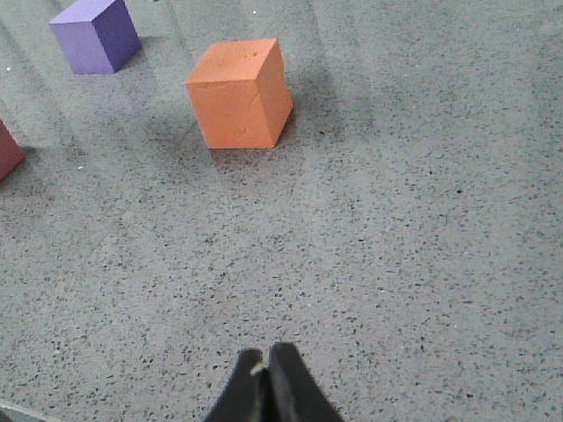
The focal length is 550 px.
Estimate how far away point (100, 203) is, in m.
0.44
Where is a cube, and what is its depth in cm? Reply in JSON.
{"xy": [240, 96], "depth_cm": 41.6}
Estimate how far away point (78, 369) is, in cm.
32.8
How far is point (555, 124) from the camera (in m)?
0.38
